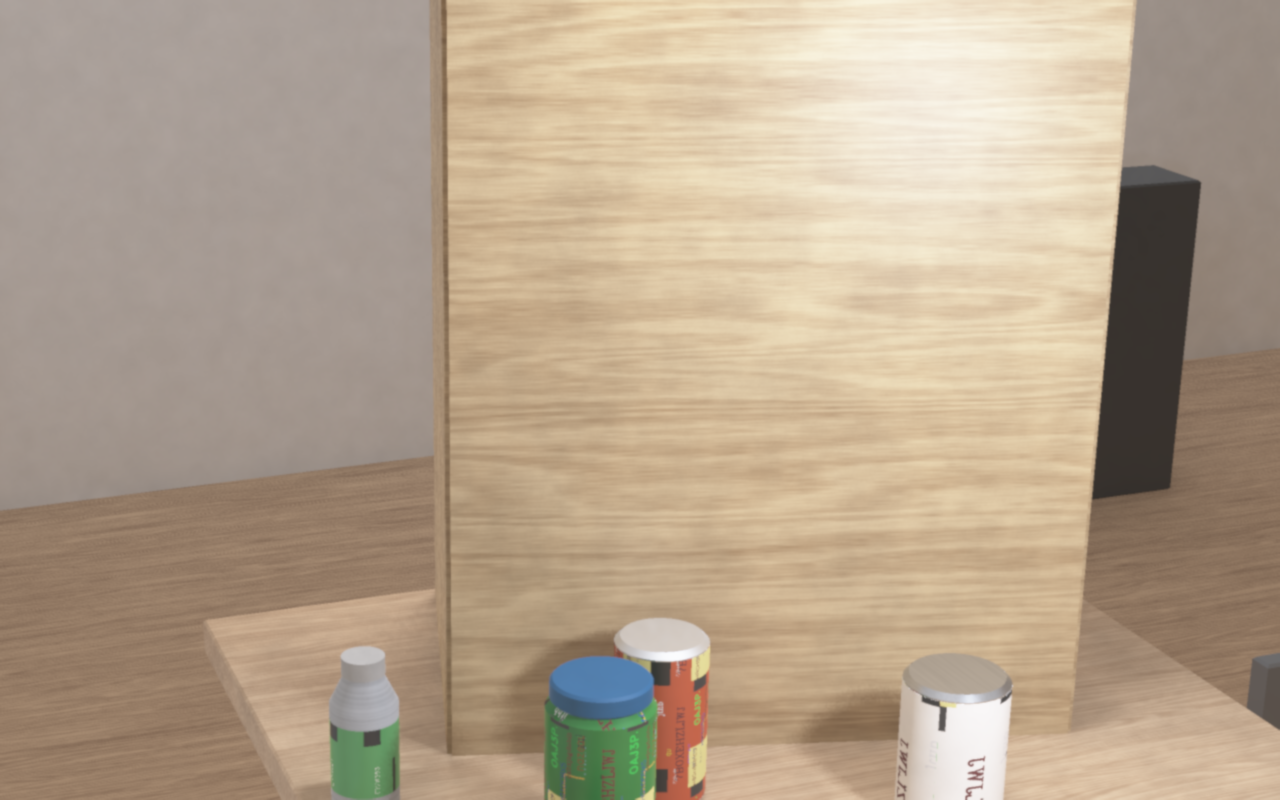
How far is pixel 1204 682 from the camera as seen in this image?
172.2 centimetres

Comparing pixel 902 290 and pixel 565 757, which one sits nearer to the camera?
pixel 565 757

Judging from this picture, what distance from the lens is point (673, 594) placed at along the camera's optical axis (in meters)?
1.56

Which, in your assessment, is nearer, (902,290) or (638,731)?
(638,731)

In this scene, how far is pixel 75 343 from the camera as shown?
3.94 meters

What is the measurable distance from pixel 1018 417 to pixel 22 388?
2.75 meters

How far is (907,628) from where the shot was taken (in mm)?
1589

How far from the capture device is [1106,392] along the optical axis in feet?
13.37

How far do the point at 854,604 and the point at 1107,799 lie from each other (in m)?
0.22

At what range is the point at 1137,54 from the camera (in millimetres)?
4732

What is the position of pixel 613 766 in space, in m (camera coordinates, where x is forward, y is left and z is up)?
(1.390, 0.017, -0.235)

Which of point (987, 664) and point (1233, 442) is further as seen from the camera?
point (1233, 442)

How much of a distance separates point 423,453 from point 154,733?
4.084ft

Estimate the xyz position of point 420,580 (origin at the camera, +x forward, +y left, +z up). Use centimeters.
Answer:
(370.1, 37.5, -30.8)

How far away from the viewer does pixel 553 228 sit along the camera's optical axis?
1464 mm

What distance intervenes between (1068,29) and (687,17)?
0.853 ft

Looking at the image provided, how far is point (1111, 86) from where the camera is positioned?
1479 millimetres
